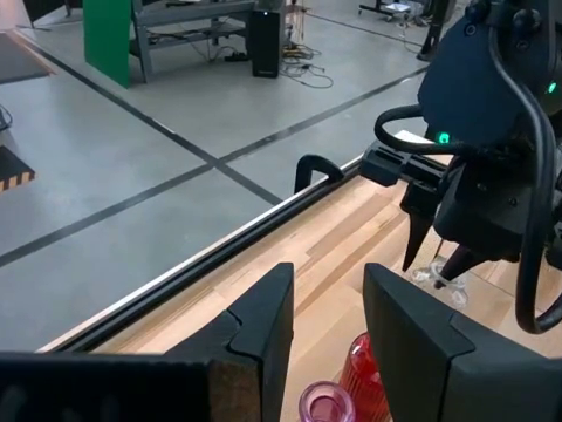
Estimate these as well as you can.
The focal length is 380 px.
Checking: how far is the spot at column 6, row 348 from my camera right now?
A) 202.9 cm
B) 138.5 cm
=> B
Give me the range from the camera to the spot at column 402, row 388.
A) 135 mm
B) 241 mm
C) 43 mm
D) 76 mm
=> D
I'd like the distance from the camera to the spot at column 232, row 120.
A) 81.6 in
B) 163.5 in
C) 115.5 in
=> C
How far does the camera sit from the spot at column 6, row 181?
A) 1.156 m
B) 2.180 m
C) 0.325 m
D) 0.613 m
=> B
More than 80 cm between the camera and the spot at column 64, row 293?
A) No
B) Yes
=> B
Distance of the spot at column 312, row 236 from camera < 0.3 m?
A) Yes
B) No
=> B
